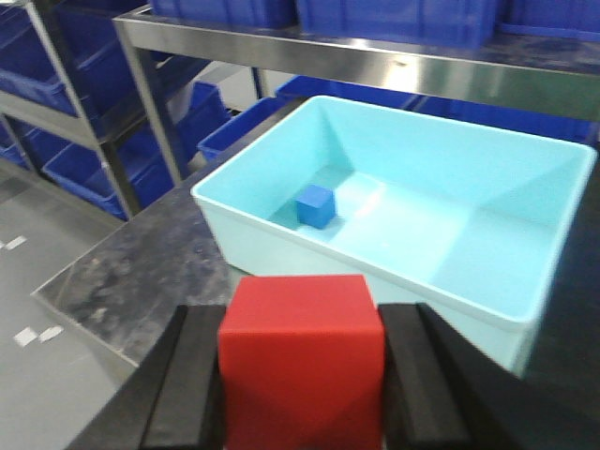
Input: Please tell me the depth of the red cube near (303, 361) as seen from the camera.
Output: The red cube near (303, 361) has a depth from the camera of 94 millimetres.
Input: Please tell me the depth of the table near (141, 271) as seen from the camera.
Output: The table near (141, 271) has a depth from the camera of 529 millimetres.
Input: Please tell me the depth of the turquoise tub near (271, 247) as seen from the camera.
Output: The turquoise tub near (271, 247) has a depth from the camera of 436 millimetres.
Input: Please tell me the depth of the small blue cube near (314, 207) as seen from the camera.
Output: The small blue cube near (314, 207) has a depth from the camera of 523 millimetres.
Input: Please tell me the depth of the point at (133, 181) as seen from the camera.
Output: The point at (133, 181) has a depth from the camera of 1491 millimetres.
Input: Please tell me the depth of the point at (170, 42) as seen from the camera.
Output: The point at (170, 42) has a depth from the camera of 936 millimetres.
